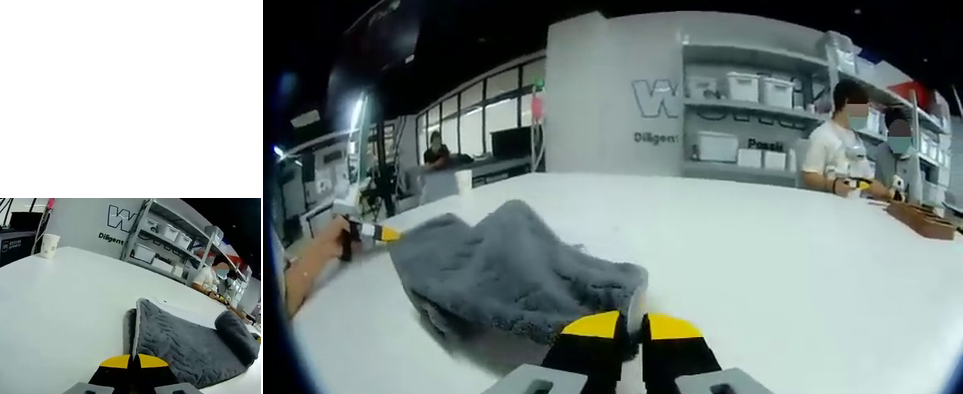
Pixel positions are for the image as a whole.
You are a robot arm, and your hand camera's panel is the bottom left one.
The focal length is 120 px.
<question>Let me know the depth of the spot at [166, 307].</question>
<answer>About 0.33 metres.</answer>
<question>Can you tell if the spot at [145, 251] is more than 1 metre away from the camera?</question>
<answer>yes</answer>
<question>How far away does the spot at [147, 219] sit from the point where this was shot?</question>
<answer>Maybe 1.82 metres.</answer>
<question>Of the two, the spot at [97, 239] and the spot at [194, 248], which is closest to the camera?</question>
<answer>The spot at [97, 239] is in front.</answer>
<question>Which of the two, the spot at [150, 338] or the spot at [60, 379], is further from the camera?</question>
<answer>I'd go with the spot at [150, 338].</answer>
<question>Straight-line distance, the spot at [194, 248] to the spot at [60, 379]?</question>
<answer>Looks like 3.39 metres.</answer>
